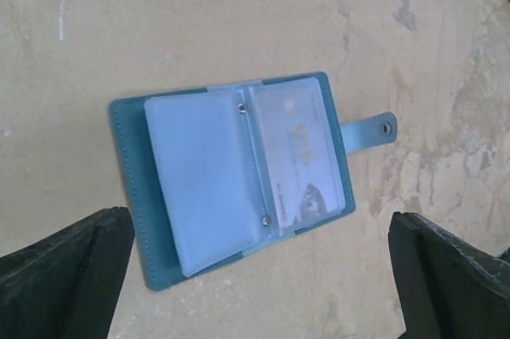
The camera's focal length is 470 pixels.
The pale VIP credit card is positioned to the gripper's right.
Ignoring sideways offset, the pale VIP credit card is ahead of the fingertips along the tool axis by 11.9 cm.
